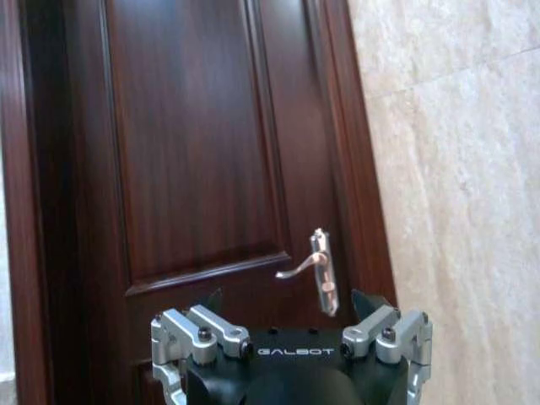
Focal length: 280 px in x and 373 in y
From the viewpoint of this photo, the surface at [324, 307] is 59.0 cm away.
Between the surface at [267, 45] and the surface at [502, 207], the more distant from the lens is the surface at [267, 45].
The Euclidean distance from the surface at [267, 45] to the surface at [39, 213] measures 60.7 cm.
